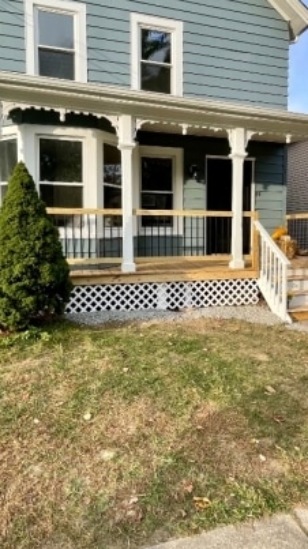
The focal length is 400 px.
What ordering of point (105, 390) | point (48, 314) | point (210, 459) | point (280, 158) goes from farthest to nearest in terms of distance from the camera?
point (280, 158), point (48, 314), point (105, 390), point (210, 459)

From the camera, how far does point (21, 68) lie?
7244 mm

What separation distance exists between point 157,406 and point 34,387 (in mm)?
1166

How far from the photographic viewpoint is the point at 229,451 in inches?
109

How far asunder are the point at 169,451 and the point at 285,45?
9258mm

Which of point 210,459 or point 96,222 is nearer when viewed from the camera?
point 210,459

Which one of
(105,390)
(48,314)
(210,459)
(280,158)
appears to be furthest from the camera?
(280,158)

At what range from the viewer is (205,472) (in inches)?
101

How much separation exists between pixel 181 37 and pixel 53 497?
8463mm

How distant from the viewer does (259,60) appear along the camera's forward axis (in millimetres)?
8576

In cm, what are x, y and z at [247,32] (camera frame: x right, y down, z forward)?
(205, -532, 845)

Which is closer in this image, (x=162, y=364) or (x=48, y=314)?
(x=162, y=364)

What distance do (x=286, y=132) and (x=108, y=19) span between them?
4.08 metres

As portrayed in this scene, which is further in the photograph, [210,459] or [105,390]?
[105,390]

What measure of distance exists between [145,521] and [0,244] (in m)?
3.72

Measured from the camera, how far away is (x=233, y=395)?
11.7 ft

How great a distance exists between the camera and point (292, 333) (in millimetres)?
5640

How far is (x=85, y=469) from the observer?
2602 millimetres

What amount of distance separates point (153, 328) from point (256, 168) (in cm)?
506

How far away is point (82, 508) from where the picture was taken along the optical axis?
2270 millimetres

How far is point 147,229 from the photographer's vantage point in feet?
27.4

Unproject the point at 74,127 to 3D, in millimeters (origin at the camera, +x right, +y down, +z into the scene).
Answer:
(-1437, -2673, 7211)

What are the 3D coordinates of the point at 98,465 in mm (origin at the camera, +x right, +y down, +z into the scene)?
(-349, 1221, 2641)
